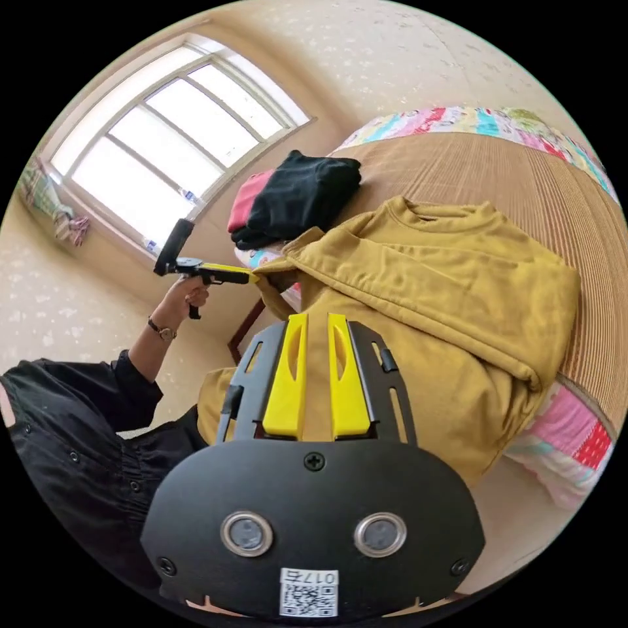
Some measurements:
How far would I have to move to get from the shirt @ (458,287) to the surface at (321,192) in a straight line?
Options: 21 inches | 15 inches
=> 15 inches
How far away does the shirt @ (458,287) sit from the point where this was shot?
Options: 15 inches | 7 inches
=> 7 inches
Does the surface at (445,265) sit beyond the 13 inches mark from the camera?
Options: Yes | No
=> No
